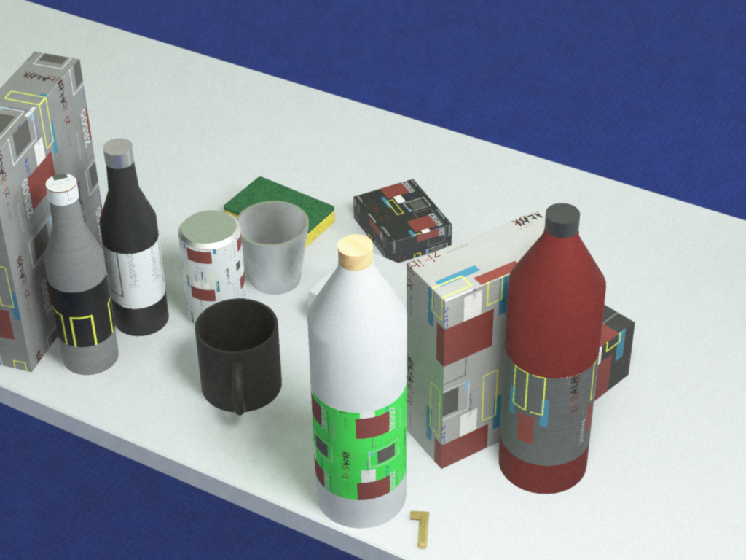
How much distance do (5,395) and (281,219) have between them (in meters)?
0.361

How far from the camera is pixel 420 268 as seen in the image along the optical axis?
1466mm

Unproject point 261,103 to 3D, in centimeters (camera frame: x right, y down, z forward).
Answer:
(-14.6, -23.1, 207.7)

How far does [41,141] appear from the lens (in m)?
1.605

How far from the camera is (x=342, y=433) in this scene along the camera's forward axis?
143.6 cm

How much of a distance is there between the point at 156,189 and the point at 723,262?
0.682m

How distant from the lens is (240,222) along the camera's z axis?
5.773ft

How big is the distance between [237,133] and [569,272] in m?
0.745

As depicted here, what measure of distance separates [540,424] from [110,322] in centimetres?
47.7

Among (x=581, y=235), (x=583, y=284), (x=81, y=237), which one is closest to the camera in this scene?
(x=583, y=284)

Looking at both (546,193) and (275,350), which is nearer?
(275,350)

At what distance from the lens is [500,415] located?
1544 mm

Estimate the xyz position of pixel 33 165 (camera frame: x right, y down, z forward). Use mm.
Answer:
(-342, -115, 1599)

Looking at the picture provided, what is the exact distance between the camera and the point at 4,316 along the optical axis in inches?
64.73

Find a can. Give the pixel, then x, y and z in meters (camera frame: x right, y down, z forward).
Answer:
[210,260], at (-0.170, -0.020, 1.666)

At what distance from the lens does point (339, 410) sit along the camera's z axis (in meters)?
1.418

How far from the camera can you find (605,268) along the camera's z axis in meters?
1.809

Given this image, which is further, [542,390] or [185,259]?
[185,259]
